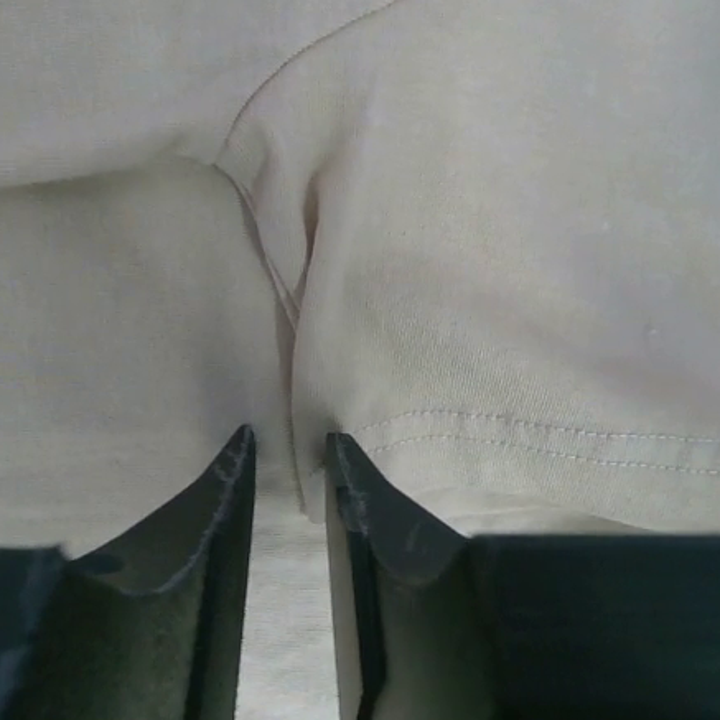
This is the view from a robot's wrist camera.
Q: Is the cloth at (483, 221) within a radius of 2.7cm around the gripper fingertips?
A: No.
